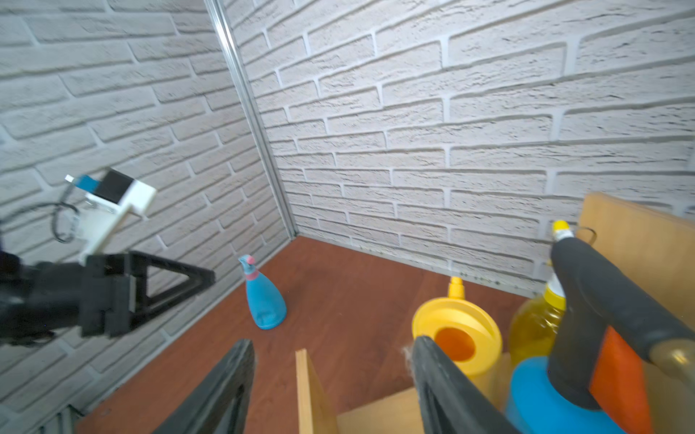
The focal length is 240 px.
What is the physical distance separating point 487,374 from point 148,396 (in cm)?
67.7

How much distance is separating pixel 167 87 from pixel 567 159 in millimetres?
901

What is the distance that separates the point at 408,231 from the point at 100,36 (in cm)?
85.2

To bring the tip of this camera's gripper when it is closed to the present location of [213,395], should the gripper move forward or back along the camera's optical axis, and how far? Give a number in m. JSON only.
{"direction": "back", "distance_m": 0.028}

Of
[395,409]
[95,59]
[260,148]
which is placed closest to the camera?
[395,409]

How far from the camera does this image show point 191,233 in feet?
2.404

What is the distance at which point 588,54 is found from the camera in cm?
34.7

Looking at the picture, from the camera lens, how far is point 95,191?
0.783ft

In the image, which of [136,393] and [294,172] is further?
[294,172]

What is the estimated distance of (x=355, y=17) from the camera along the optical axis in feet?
1.661

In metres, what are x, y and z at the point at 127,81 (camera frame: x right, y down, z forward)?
(-0.497, -0.294, 0.583)

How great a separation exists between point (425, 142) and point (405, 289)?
338 millimetres

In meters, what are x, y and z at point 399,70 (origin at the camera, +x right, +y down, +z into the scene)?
(0.133, -0.277, 0.505)

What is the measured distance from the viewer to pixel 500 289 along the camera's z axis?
1.950ft

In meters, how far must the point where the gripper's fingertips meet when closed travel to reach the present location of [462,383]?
0.044

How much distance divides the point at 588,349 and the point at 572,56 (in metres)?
0.391

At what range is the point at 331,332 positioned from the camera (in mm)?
565

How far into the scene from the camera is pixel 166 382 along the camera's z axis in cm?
55.8

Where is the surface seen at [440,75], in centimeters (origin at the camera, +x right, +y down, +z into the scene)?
(20.1, -24.6, 46.6)

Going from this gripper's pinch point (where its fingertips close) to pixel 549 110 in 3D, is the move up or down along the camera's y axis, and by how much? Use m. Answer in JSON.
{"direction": "up", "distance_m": 0.207}

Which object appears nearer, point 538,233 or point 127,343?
point 538,233

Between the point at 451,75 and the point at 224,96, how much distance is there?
652 mm

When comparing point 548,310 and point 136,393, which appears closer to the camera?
point 548,310

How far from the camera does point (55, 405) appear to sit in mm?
553

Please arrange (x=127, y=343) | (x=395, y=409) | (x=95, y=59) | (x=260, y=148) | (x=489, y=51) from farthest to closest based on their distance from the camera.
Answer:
1. (x=260, y=148)
2. (x=127, y=343)
3. (x=95, y=59)
4. (x=489, y=51)
5. (x=395, y=409)

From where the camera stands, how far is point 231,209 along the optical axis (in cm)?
82.5

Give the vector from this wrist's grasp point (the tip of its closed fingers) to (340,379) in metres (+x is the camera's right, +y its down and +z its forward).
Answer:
(0.009, 0.250, 0.377)
